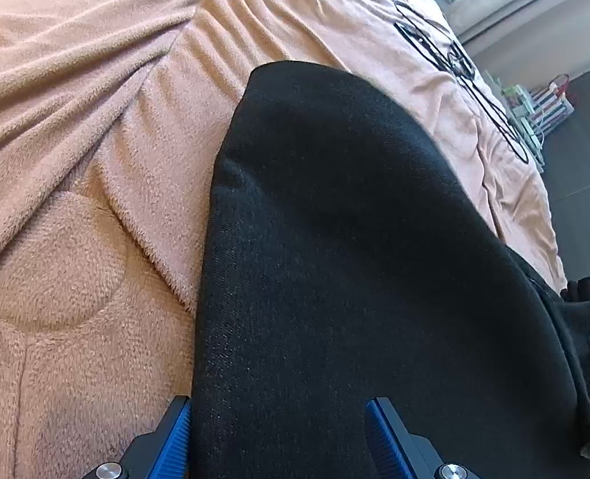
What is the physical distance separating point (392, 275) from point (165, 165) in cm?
11.9

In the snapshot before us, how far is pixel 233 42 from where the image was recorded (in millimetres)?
219

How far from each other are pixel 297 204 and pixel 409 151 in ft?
0.237

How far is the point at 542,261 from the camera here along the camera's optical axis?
501 mm

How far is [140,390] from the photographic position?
10.1 cm

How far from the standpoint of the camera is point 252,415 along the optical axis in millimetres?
108

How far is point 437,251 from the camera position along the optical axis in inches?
6.95

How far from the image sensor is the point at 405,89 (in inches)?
13.65

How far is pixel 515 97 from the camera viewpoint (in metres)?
1.228

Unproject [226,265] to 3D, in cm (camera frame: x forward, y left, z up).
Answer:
(13.1, 2.6, -1.0)

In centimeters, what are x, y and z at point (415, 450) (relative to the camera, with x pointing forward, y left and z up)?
(7.6, -3.3, -5.4)

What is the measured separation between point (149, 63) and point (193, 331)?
14.8 centimetres

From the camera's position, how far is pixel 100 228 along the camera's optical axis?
11.7 cm

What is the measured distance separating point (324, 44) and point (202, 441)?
0.312 metres

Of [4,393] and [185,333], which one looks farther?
[185,333]

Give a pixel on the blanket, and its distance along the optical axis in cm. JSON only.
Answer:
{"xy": [17, 143], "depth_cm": 10.4}

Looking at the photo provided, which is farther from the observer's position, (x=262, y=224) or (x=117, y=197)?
(x=262, y=224)

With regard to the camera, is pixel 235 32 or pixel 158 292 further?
pixel 235 32
